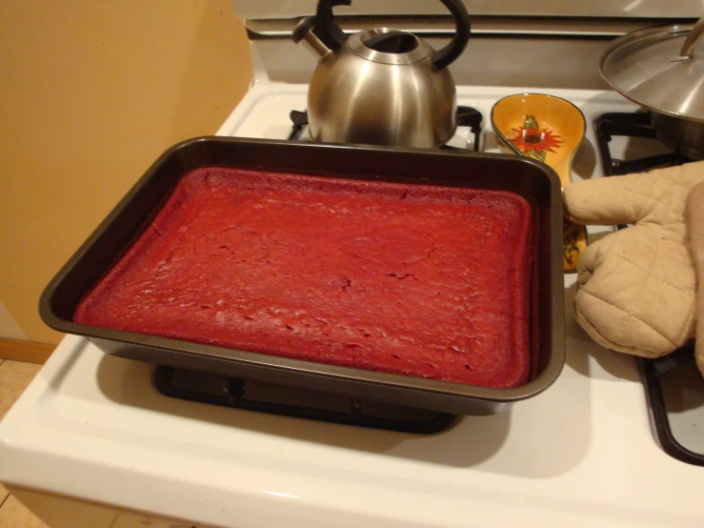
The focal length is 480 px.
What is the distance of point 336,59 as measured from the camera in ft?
2.41

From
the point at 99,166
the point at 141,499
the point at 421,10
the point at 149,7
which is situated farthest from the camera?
the point at 99,166

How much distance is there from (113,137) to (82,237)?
426mm

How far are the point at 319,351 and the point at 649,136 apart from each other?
27.6 inches

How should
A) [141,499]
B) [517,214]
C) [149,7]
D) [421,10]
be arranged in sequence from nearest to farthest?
[141,499] < [517,214] < [421,10] < [149,7]

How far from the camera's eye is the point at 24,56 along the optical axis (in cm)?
122

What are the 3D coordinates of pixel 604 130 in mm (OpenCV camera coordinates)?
(434, -230, 828)

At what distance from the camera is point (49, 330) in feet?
6.15

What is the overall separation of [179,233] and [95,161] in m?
0.97

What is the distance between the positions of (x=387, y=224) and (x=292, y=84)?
0.53m

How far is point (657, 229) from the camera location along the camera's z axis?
1.77 ft

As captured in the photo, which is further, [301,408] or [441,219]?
[441,219]

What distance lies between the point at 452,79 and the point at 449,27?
21 cm

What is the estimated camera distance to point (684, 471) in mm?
472

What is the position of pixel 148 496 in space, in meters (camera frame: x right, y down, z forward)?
(-0.20, 0.23, 0.48)

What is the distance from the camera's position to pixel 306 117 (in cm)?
89

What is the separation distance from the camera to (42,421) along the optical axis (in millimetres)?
531

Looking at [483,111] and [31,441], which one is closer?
[31,441]

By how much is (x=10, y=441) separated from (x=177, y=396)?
0.17m

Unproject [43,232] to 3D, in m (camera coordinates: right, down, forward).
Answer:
(-1.03, -0.11, 1.60)

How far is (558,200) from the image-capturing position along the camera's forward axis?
0.57 m

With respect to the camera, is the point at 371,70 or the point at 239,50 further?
the point at 239,50

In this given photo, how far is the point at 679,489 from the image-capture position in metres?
0.46
